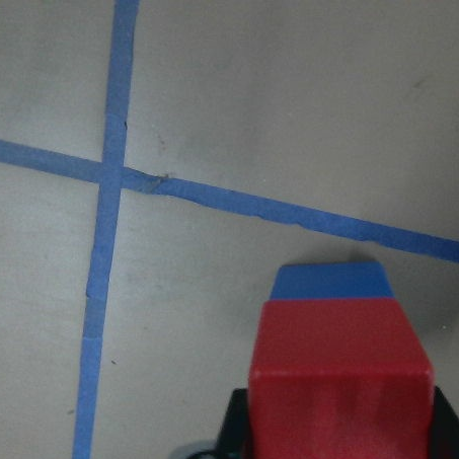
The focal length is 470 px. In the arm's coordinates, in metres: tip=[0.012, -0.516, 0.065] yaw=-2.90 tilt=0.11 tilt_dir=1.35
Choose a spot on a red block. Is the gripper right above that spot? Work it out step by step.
Red block: pixel (339, 380)
Spot straight below the gripper: (334, 412)
Gap right in the image ≈ 0.002 m
Gap up in the image ≈ 0.027 m
Image right, in the arm's axes = (cos(yaw), sin(yaw)) = (cos(-2.90), sin(-2.90)) = (-0.971, -0.239)
Image up, in the arm's axes = (-sin(yaw), cos(yaw)) = (0.239, -0.971)
Move = gap right × image right + gap up × image up = 0.002 × (-0.971, -0.239) + 0.027 × (0.239, -0.971) = (0.005, -0.027) m
Target = tip + move = (0.012, -0.516) + (0.005, -0.027) = (0.017, -0.543) m
Distance to move = √(0.005² + (-0.027)²) = 0.027 m
Lined up (within 0.02 m)? 0.027 ≥ 0.02, so no
